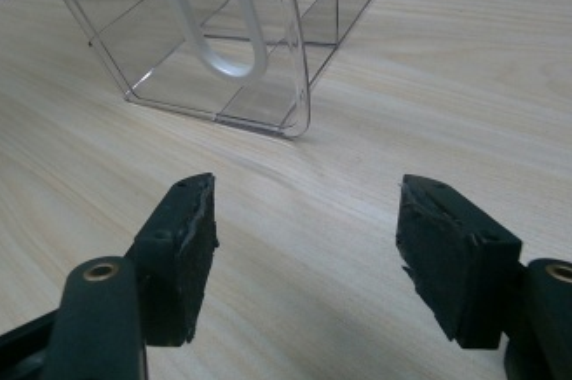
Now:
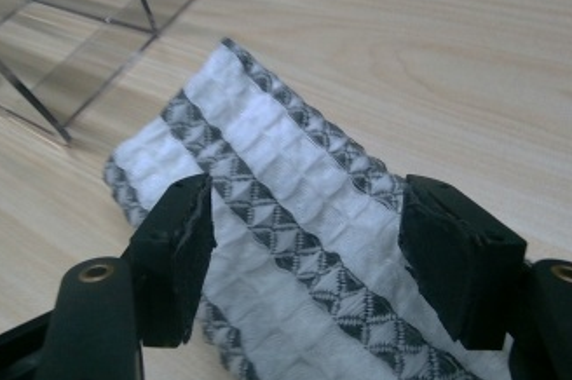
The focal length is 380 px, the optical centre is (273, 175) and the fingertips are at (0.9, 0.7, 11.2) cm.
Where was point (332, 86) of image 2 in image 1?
[508, 101]
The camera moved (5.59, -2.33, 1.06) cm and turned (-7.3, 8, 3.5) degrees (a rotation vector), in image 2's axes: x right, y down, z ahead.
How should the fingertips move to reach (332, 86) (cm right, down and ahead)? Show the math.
Same point in image 1: (508, 101)
Lens distortion: small
Without the rotation = (508, 101) rotated by (7.3, -8, -3.5) degrees = (441, 44)
Parallax in x = 441 - 332 = 109 px
Pixels from centre = 441 - 273 = 168 px
Depth = (focal length * move right - pixels from centre * move ahead) / parallax = (380 * 5.59 - 168 * 1.06) / 109 = (2124.2 - 178.08) / 109 = 1946.12 / 109 = 17.9 cm
Right of the camera = (x - centre x) * depth / focal length = (332 - 273) * 17.9 / 380 = 2.8 cm
Down from the camera = (y - centre y) * depth / focal length = (86 - 175) * 17.9 / 380 = -4.2 cm
From the fingertips = (right, down, depth) - fingertips = (2.8, -4.2, 17.9) - (0.9, 0.7, 11.2) = (1.9, -4.9, 6.7) cm
Between the fingers? no
